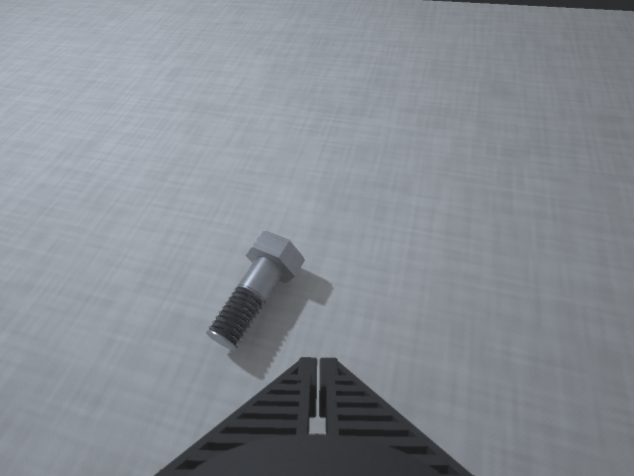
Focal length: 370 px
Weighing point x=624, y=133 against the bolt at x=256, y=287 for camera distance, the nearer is the bolt at x=256, y=287.
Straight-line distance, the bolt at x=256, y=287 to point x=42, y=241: 7 inches.
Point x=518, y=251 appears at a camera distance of 9 inches.
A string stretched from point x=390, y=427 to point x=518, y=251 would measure 7 inches.
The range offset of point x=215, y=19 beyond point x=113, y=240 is 7 inches.
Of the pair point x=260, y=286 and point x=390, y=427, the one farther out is point x=260, y=286.
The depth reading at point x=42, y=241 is 11 inches.
